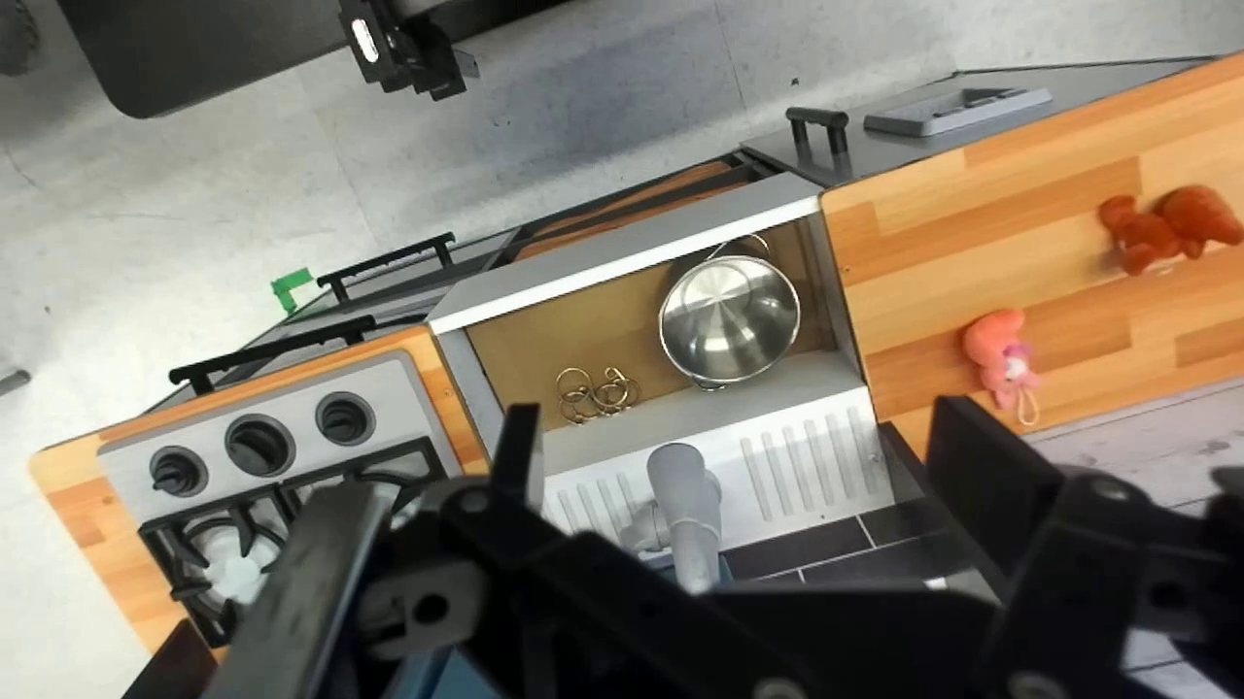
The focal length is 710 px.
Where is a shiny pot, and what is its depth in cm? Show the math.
Pixel: (731, 316)
Edges: (670, 358), (788, 279)
Size in pixels = sqrt((788 - 670)**2 + (358 - 279)**2) = 142 px
Physical size ~ 12.2 cm
Distance = focal length * physical size / size in pixels = 710 * 12.2 / 142 = 61.0 cm
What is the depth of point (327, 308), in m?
0.971
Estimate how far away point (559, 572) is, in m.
0.089
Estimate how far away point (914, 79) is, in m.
1.020
